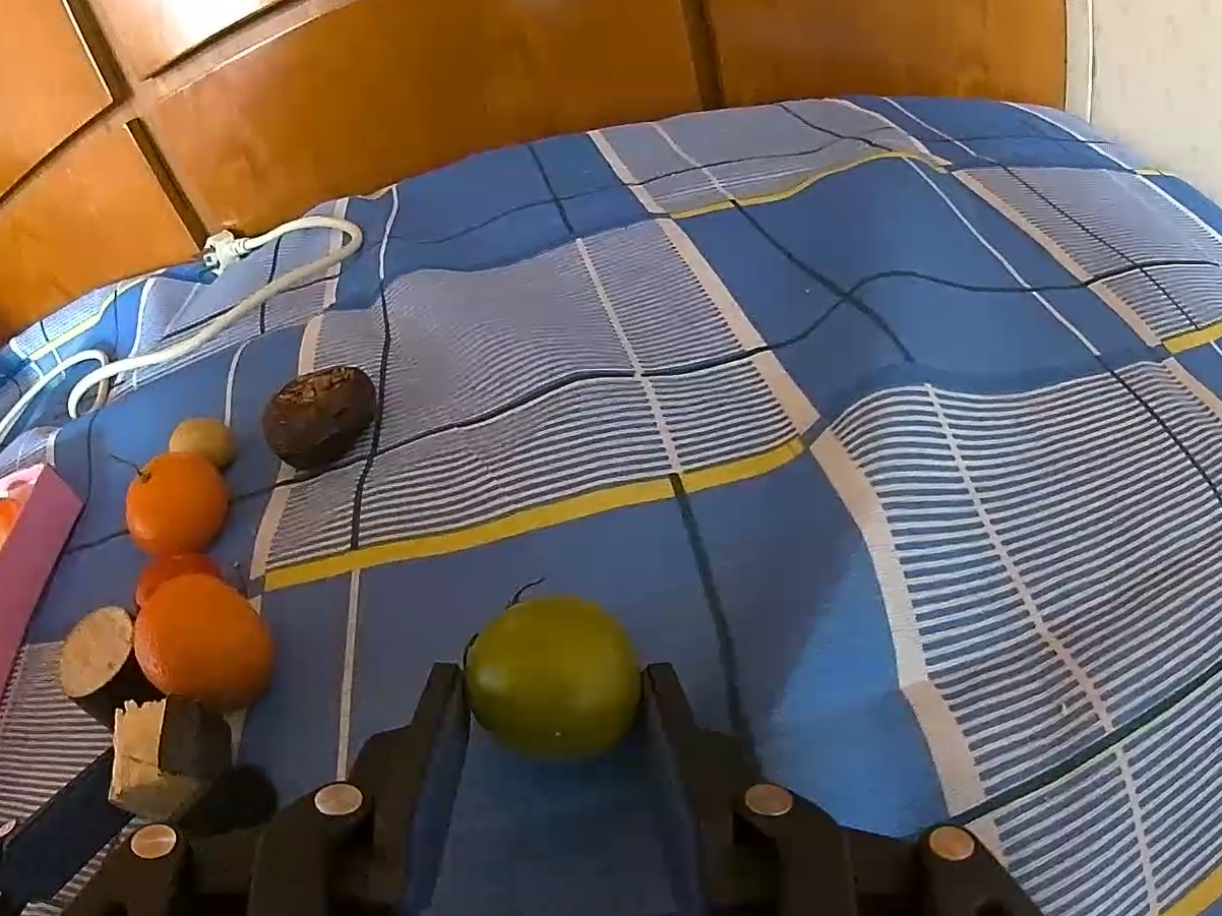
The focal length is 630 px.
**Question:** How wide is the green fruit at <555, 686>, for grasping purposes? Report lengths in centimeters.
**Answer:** approximately 3.2 cm

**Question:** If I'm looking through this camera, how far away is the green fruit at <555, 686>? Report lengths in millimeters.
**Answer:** approximately 107 mm

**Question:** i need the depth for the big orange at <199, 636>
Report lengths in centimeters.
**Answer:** approximately 13.6 cm

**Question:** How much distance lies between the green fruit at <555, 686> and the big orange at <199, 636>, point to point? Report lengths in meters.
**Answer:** approximately 0.092 m

